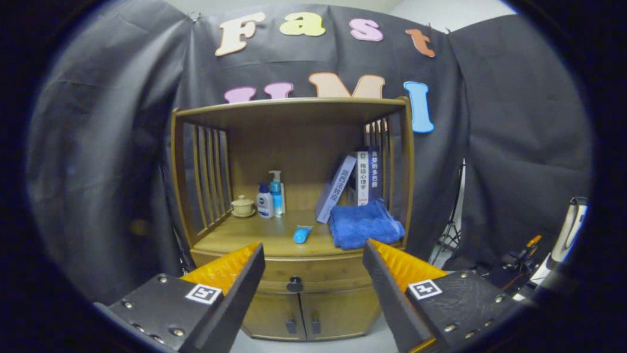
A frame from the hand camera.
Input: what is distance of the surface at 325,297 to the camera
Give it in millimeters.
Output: 412 mm.
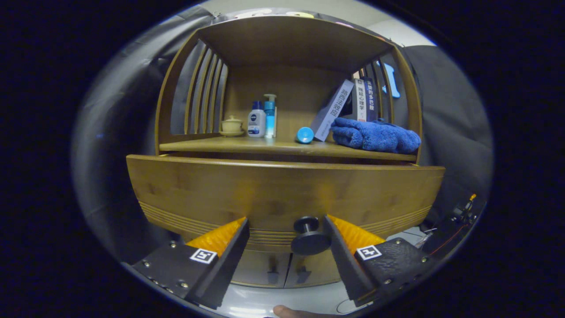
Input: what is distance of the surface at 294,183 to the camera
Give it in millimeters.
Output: 131 mm.
